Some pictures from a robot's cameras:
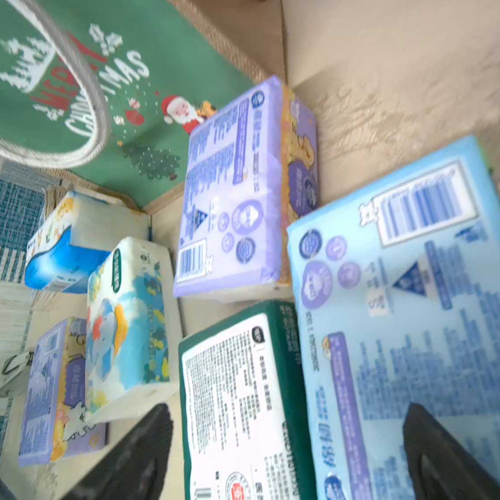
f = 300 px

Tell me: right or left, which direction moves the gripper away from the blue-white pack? left
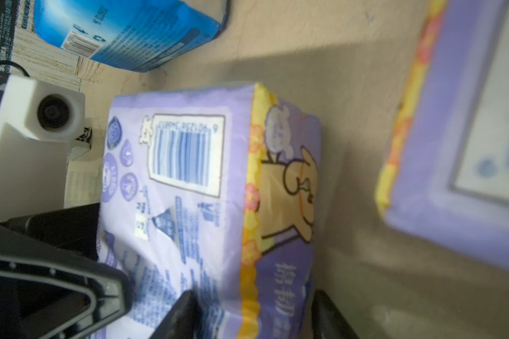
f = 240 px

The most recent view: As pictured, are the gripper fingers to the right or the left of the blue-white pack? right
